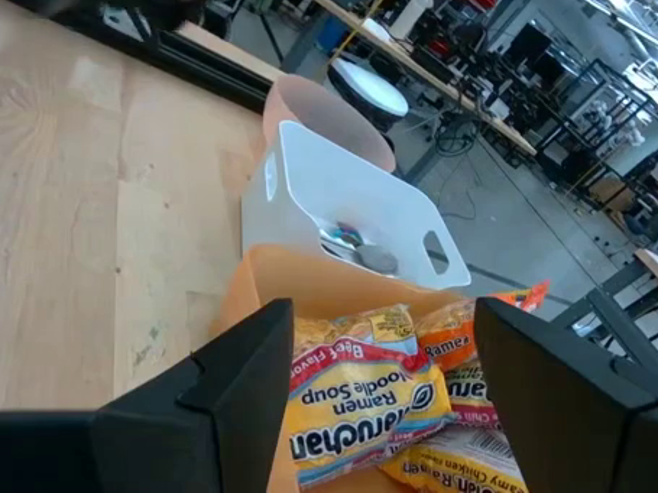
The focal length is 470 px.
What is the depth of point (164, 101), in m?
0.477
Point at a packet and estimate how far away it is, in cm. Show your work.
Location: (369, 404)
Edge pixels: (340, 318), (379, 460)
Apparent span = √((379 - 340)² + (460 - 318)²) = 147 px
True span ≈ 8.9 cm
Distance from the camera = focal length × true span / apparent span = 470 × 8.9 / 147 = 28.5 cm
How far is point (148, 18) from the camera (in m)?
0.243
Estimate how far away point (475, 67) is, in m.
2.936
